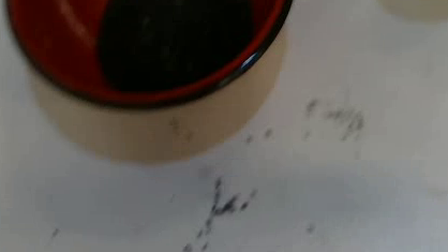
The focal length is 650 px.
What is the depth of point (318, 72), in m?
0.383
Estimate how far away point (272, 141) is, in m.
0.371
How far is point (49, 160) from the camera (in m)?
0.376
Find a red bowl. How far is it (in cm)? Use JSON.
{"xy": [148, 12], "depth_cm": 39.5}
